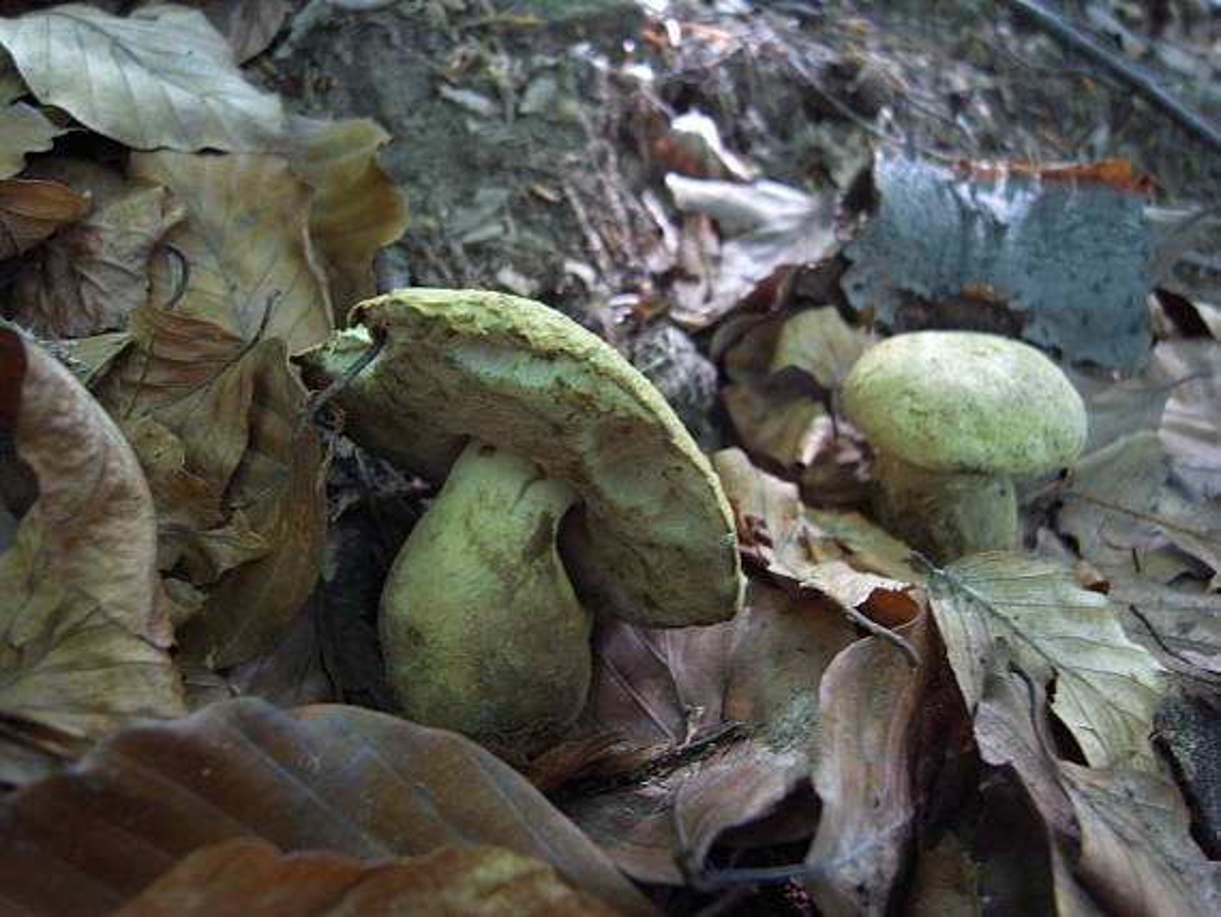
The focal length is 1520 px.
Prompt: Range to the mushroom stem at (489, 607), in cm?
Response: roughly 30.2 centimeters

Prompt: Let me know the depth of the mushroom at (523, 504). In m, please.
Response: roughly 0.306 meters

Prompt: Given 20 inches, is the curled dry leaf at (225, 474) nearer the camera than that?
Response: yes

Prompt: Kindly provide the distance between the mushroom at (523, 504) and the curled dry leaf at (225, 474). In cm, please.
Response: roughly 5.9 centimeters

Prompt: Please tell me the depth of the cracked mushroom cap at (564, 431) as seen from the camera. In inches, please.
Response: roughly 11.1 inches

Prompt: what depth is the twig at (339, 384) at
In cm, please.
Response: roughly 28.7 centimeters

